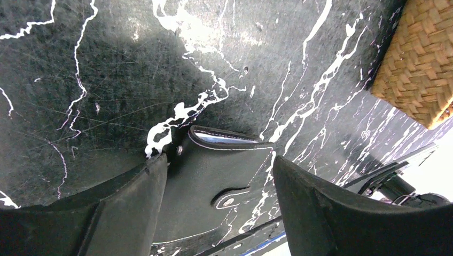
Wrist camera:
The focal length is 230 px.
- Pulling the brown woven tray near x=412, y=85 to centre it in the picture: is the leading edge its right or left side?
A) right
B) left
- B) left
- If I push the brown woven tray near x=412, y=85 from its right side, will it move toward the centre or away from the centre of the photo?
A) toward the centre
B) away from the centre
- A) toward the centre
